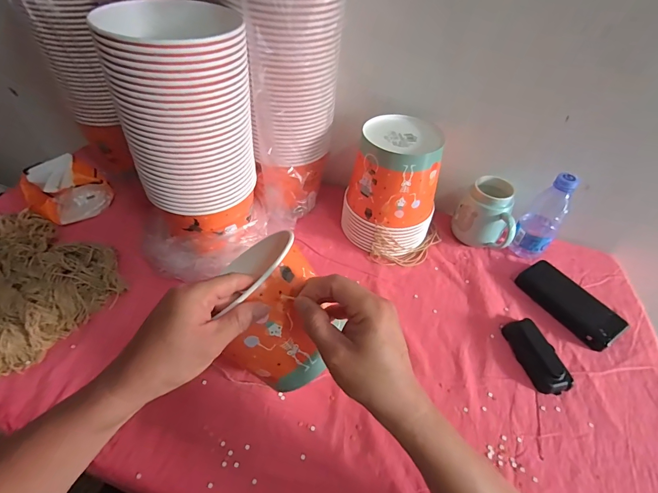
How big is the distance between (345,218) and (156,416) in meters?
0.43

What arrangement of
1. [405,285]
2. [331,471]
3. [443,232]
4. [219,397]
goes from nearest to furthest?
[331,471]
[219,397]
[405,285]
[443,232]

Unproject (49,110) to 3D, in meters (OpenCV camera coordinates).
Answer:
(-1.080, -0.527, 1.361)

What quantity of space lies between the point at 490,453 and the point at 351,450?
170mm

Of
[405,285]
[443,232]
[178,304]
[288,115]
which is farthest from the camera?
[443,232]

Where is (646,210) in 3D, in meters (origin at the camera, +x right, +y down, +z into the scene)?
(0.591, -0.068, 0.656)

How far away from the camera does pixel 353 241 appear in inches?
25.94

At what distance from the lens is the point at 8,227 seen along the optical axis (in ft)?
1.92

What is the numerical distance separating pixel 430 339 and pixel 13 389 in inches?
22.29

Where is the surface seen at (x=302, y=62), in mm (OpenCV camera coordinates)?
(-35, -243, 466)

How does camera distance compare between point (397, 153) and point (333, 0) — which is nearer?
point (333, 0)

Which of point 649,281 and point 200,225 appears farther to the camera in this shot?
point 649,281

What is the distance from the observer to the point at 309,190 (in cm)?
66.3

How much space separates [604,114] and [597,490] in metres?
0.51

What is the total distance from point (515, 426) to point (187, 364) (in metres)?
0.41

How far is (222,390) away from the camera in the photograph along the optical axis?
467 millimetres

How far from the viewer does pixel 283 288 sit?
14.48 inches

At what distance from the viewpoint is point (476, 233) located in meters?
0.64

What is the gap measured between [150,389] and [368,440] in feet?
0.89

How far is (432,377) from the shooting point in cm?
49.2

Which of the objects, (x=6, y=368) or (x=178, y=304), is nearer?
(x=178, y=304)

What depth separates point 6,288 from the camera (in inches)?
19.64

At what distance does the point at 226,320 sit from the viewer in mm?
327
